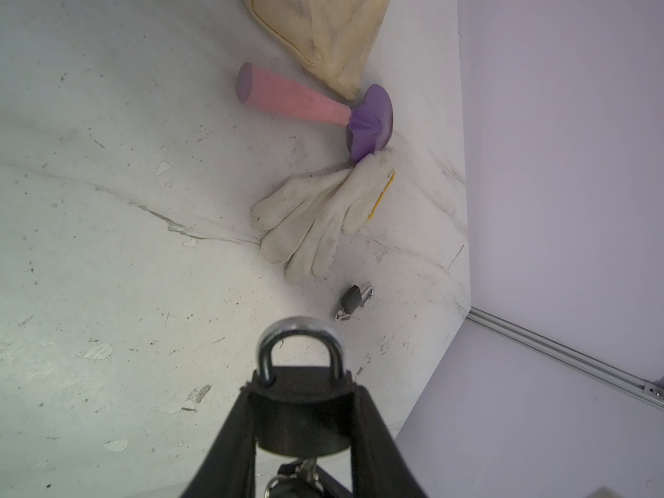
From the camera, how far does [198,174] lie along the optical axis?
200mm

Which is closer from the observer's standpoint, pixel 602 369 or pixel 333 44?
pixel 333 44

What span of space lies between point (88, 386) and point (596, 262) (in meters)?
0.735

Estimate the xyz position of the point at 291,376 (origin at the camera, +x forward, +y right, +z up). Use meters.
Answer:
(0.091, -0.014, -0.039)

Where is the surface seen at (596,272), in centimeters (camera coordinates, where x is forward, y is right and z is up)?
(56.0, 47.4, -4.0)

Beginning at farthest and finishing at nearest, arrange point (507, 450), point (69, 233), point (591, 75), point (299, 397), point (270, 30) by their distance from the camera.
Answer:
point (507, 450) → point (591, 75) → point (270, 30) → point (69, 233) → point (299, 397)

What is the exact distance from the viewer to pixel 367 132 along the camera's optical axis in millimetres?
284

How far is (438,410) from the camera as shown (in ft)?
2.489

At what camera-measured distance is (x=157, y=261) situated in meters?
0.196

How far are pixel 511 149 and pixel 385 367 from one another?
0.412 metres

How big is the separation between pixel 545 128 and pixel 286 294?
0.444m

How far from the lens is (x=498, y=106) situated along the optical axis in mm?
461

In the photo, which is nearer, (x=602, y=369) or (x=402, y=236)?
(x=402, y=236)

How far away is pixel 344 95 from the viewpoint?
0.883ft

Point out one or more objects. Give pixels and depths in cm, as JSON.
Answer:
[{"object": "desk", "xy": [86, 258], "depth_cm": 16.4}, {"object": "black padlock", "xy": [302, 423], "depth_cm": 8.2}]

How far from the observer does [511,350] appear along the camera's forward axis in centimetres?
79.8

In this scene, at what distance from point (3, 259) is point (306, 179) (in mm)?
213

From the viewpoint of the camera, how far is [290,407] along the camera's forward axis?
82mm
